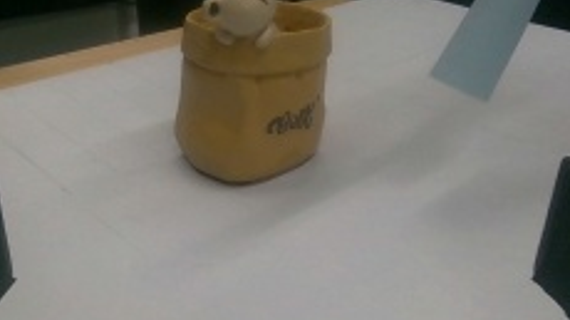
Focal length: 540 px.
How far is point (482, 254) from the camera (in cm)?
24.5
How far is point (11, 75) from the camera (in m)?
0.457
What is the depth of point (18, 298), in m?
0.213
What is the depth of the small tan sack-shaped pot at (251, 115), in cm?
28.3
